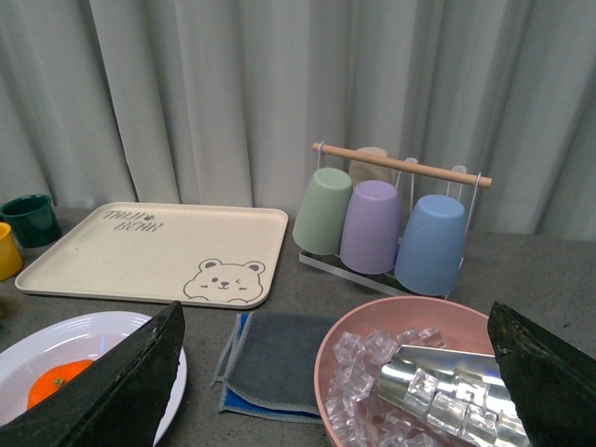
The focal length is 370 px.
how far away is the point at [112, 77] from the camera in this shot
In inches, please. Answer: 23.1in
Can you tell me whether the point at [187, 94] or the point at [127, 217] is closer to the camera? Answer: the point at [187, 94]
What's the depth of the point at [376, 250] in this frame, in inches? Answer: 18.4in
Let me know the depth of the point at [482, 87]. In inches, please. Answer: 22.0in
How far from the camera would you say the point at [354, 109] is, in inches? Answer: 24.9in
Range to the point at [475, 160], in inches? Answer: 24.5in
